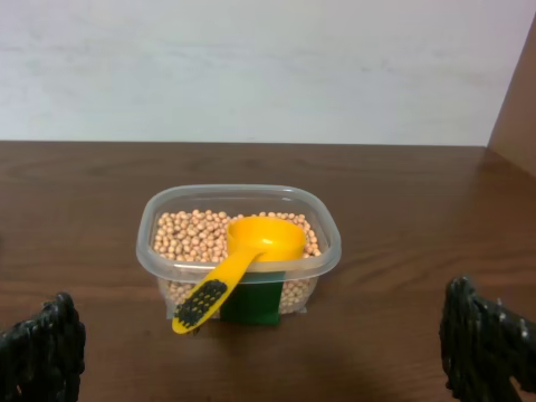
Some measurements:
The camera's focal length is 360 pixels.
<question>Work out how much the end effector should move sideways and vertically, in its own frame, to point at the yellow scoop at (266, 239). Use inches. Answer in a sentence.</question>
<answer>Go 0.4 inches to the right and 3.1 inches down.</answer>
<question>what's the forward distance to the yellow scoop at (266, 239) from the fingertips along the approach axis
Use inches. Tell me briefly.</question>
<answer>Around 7.1 inches to go.</answer>
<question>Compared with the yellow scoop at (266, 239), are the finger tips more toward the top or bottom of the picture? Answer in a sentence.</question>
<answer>The finger tips are nearer the bottom of the picture than the yellow scoop at (266, 239).</answer>
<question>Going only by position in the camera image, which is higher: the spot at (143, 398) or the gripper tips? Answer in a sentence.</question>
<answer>The gripper tips are higher in the camera image.</answer>
